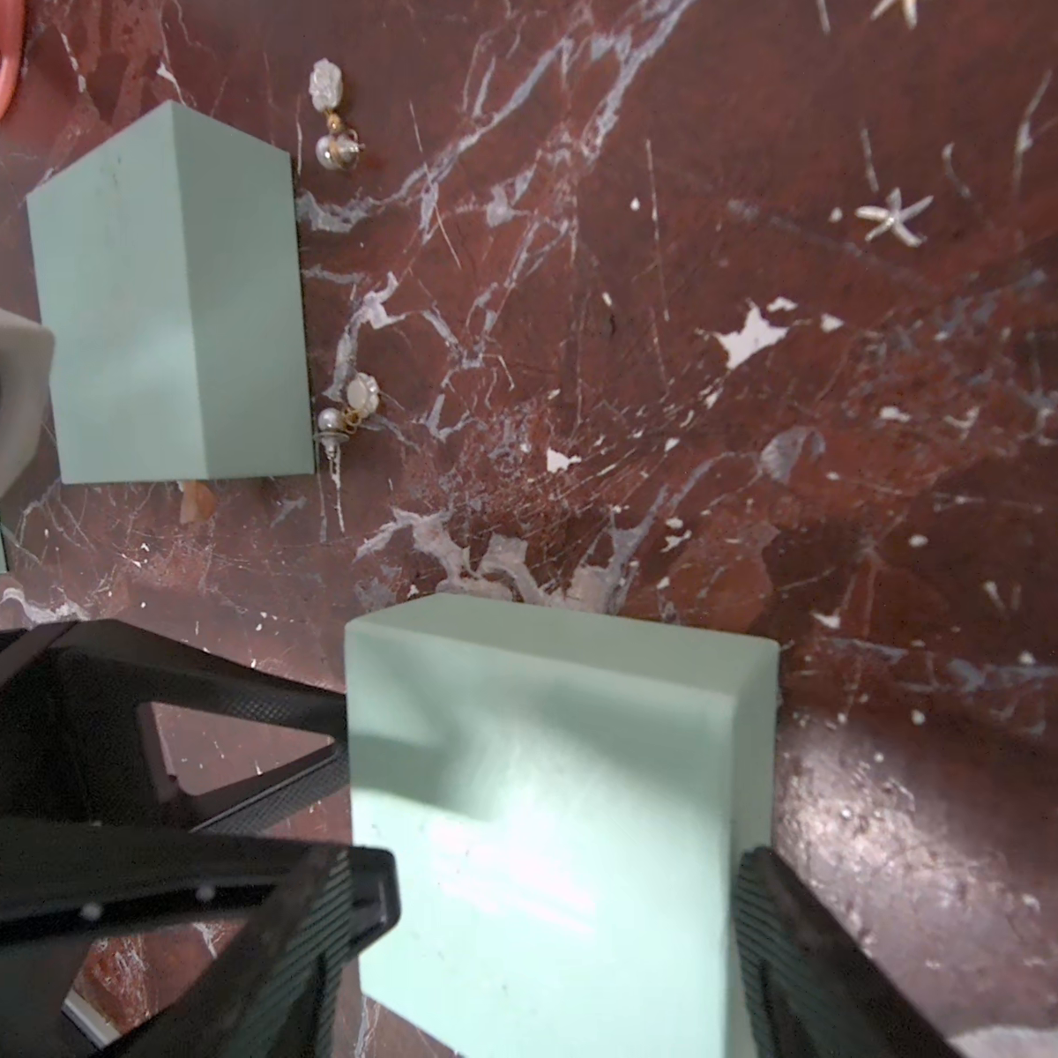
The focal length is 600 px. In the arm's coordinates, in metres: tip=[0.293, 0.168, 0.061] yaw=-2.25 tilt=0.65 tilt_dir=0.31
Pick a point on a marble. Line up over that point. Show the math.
Marble: at (1016, 460)
Where the gripper would land: (589, 817)
Offset right in the image ~ 0.061 m
Offset up in the image ~ 0.062 m
Image right, in the arm's axes = (cos(yaw), sin(yaw)) = (cos(-2.25), sin(-2.25)) = (-0.628, -0.778)
Image up, in the arm's axes = (-sin(yaw), cos(yaw)) = (0.778, -0.628)
Move = offset right * image right + offset up * image up = 0.061 * (-0.628, -0.778) + 0.062 * (0.778, -0.628) = (0.010, -0.086) m
New position = tip + move = (0.293, 0.168) + (0.010, -0.086) = (0.303, 0.082) m
Distance to move = sqrt(0.010**2 + (-0.086)**2) = 0.087 m
Lined up before the move (within 0.02 m)? 0.087 >= 0.02, so no
